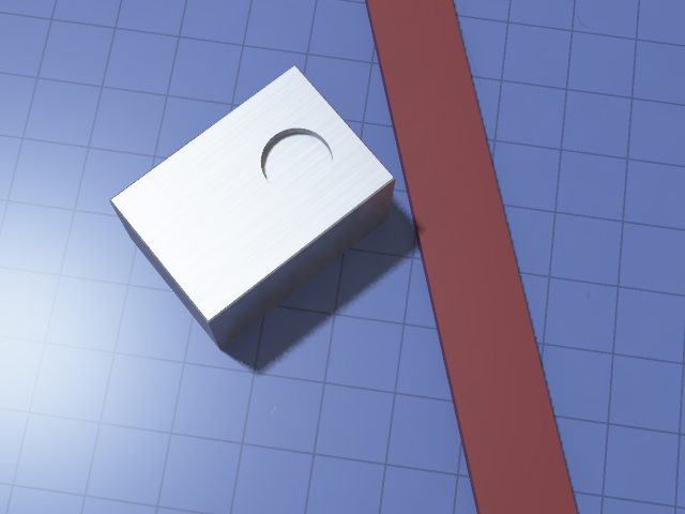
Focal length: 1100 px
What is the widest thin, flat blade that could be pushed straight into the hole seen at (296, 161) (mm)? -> 20 mm.
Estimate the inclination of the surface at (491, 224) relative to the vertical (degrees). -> 90 deg.
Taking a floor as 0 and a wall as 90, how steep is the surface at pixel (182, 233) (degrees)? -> 0 deg.
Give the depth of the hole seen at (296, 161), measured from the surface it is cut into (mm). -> 3 mm.
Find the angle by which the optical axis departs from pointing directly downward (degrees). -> 16 deg.
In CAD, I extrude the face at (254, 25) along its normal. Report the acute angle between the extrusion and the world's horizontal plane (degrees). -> 90 deg.
